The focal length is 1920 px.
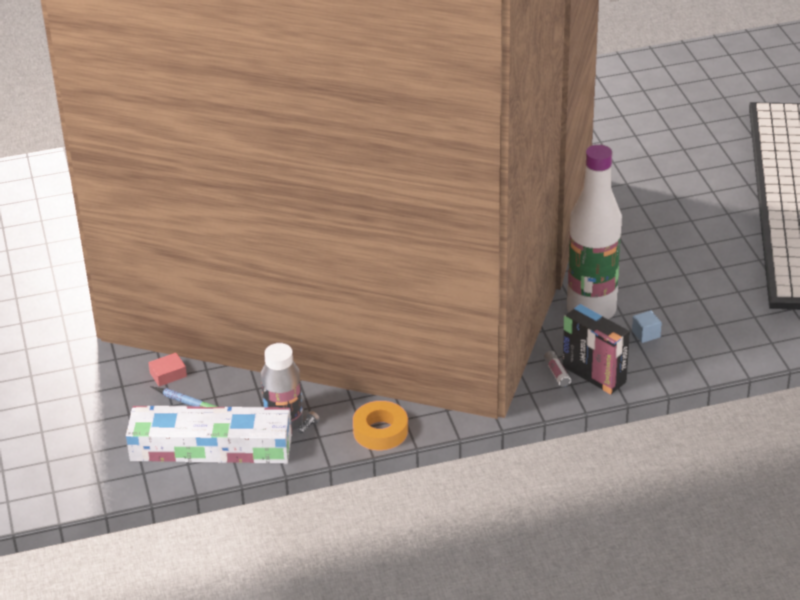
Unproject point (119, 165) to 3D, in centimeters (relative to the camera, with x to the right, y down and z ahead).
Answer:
(-31.1, -14.9, 212.5)

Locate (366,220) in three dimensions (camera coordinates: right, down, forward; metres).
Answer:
(-0.036, -0.086, 2.064)

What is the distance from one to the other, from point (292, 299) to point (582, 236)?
349 millimetres

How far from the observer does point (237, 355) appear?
7.398ft

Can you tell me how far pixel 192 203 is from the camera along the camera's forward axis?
6.976 feet

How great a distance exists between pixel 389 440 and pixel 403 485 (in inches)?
36.29

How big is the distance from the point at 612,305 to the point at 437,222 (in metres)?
0.362

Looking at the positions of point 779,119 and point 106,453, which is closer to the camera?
point 106,453

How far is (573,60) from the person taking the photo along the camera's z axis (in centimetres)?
219.1

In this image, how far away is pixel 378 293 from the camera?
83.64 inches

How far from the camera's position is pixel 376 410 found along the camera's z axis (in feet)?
7.144

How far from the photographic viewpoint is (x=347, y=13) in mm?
1903

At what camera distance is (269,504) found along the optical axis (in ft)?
9.949

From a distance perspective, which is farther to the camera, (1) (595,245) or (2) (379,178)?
(1) (595,245)

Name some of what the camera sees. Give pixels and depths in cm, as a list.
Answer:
- cube (646, 326): 226.9 cm

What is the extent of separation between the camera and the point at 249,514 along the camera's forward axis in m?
3.017

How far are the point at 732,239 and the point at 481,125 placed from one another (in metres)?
0.609
